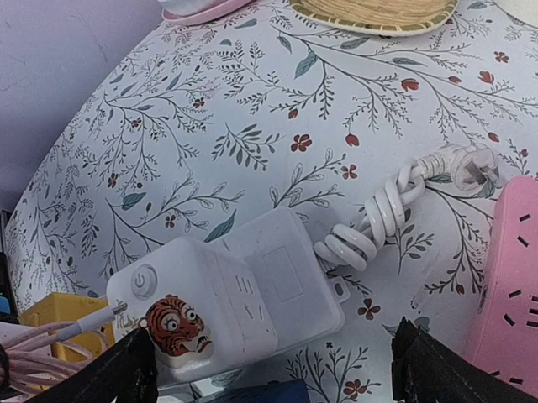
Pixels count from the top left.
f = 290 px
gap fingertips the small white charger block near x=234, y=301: 0.025 metres
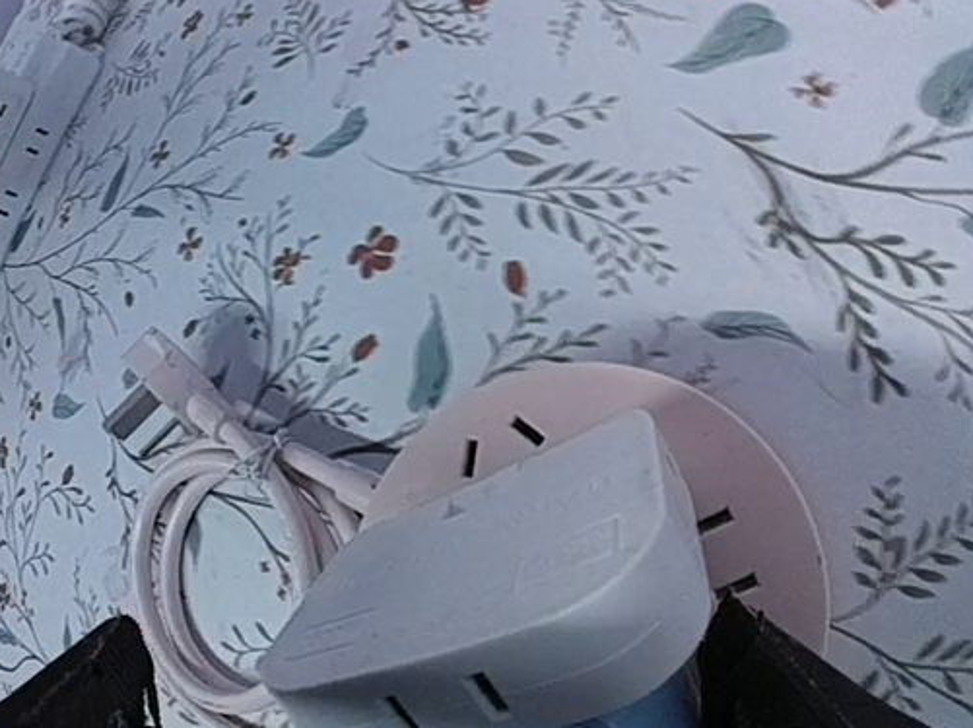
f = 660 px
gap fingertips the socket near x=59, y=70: 0.378 metres
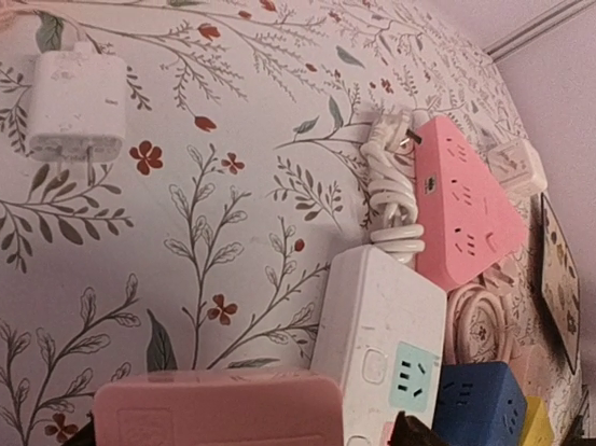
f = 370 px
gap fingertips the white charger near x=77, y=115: 0.129 metres
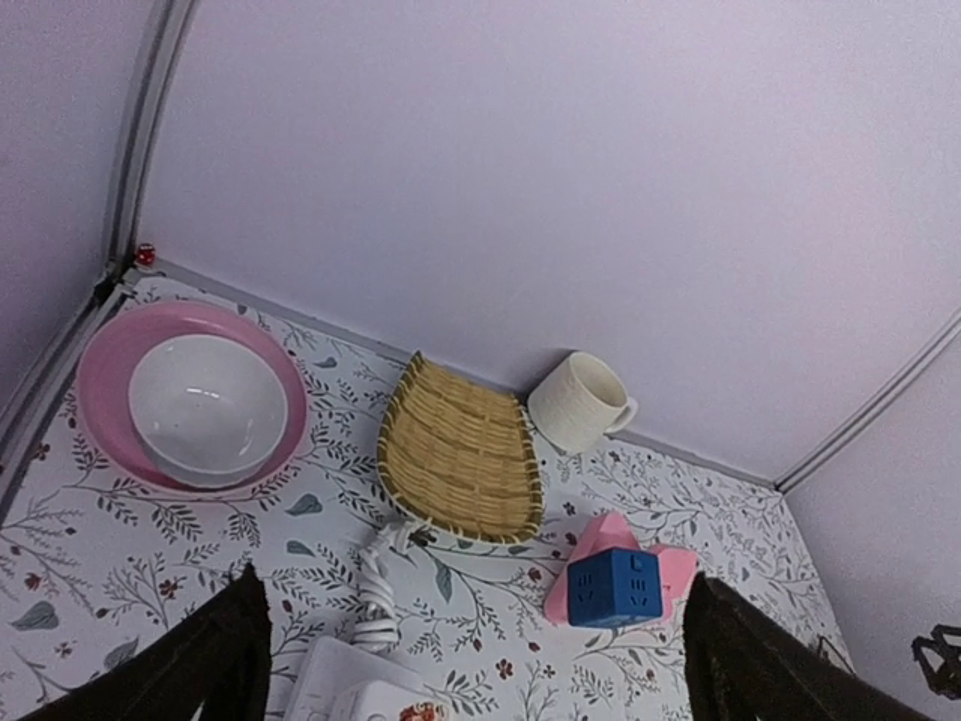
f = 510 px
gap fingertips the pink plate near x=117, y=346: 0.397 metres
